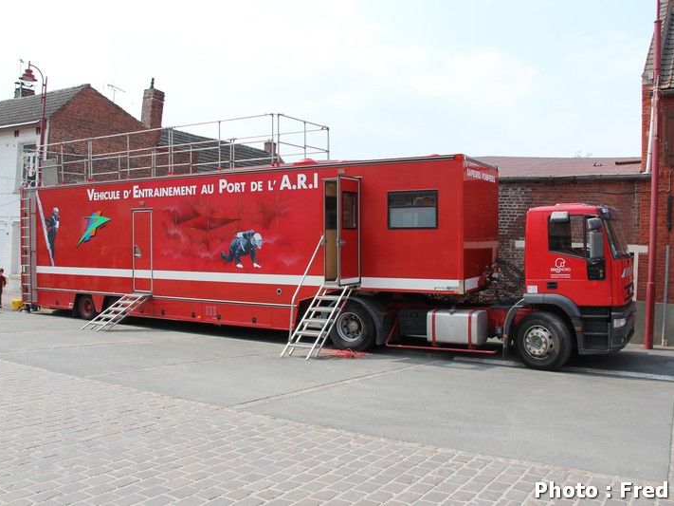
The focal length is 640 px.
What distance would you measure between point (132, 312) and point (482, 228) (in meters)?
8.30

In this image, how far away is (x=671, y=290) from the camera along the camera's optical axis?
1411cm

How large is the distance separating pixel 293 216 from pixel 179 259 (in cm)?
336

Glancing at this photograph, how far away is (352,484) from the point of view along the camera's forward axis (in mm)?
4895

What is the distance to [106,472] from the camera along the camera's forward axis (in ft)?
16.7

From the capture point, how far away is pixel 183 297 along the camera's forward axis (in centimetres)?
1435

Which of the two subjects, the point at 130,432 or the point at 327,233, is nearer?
the point at 130,432

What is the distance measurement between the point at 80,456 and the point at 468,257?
738 centimetres

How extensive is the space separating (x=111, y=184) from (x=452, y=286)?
30.0ft

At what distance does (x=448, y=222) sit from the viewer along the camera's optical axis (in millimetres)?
10952

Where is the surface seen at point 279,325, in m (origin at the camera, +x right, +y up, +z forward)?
(-1.14, -1.42, 12.71)

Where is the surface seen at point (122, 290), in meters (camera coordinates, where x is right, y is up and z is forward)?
(-5.17, -0.92, 15.52)

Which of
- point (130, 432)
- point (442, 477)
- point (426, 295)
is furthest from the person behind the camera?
point (426, 295)

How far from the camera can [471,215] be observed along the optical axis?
36.9ft

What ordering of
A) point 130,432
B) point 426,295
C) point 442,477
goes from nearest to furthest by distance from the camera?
1. point 442,477
2. point 130,432
3. point 426,295

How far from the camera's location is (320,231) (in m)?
12.2

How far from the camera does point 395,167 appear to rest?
1154cm

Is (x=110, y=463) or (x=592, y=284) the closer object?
(x=110, y=463)

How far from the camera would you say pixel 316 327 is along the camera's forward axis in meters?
12.9

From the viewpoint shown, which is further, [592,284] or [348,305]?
[348,305]

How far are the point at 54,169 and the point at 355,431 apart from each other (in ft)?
48.0

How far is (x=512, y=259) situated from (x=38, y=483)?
1238 cm

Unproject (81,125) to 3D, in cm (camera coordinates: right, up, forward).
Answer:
(-1063, 530, 2679)
